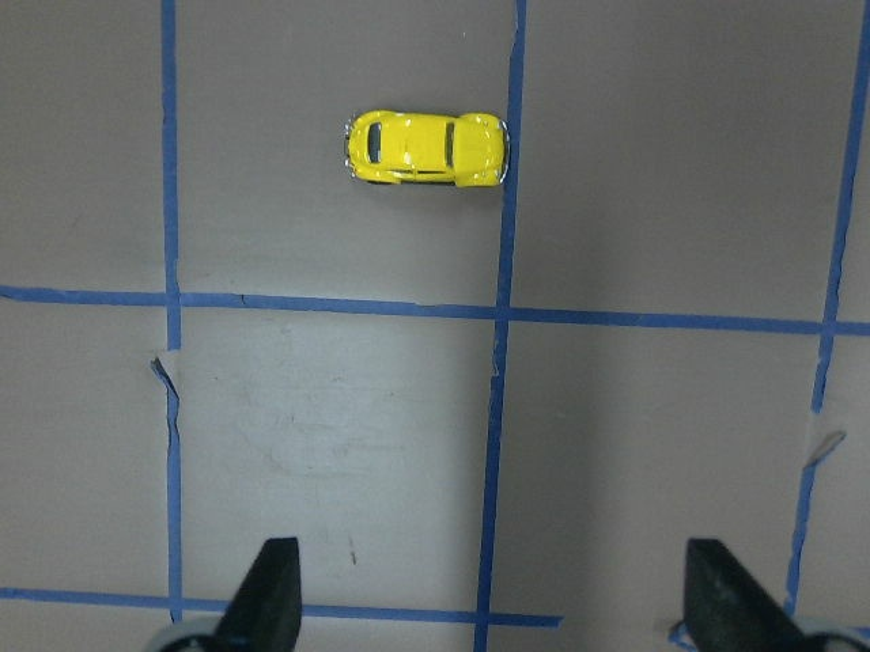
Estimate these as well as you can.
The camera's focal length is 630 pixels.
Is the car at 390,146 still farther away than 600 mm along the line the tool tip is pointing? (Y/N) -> N
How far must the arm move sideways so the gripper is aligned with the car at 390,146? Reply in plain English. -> Measured left/right from the fingertips, the car at 390,146 sits 1.8 in to the left.
